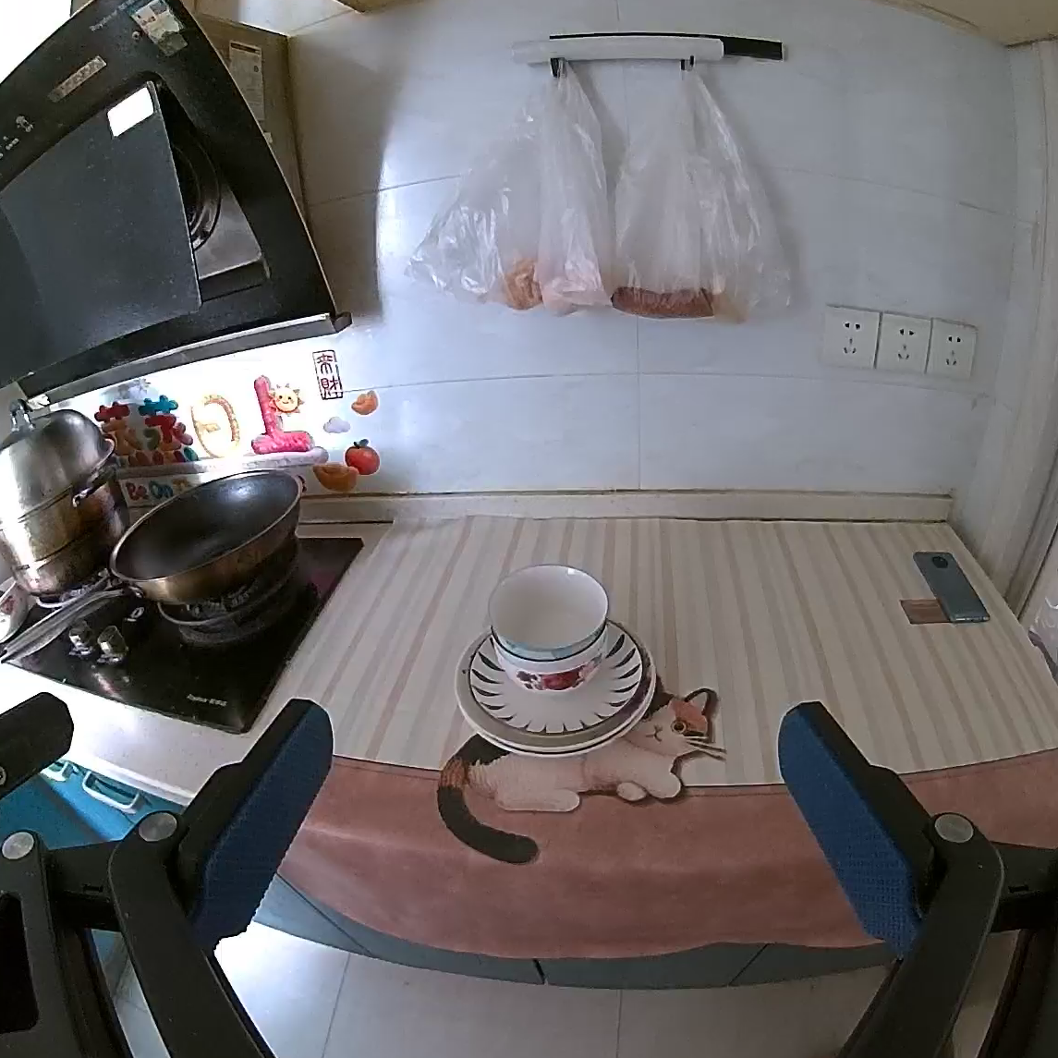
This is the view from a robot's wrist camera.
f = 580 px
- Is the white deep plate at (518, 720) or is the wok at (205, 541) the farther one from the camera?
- The wok is further.
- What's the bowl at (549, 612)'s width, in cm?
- It's about 10.7 centimeters across.
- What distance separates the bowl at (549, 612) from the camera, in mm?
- The bowl at (549, 612) sits about 509 millimeters away.
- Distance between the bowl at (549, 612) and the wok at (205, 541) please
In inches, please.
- Straight line: 21.7 inches.
